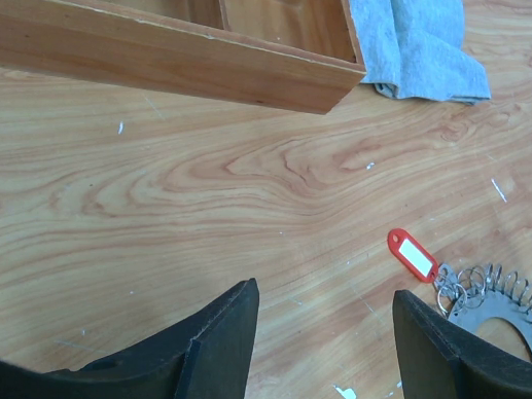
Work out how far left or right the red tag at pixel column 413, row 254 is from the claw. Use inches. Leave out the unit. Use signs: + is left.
-2.4
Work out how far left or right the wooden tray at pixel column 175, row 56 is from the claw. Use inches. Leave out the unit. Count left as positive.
3.0
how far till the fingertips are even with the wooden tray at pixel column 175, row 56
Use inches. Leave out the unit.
4.6
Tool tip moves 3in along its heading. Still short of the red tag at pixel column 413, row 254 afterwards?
Yes
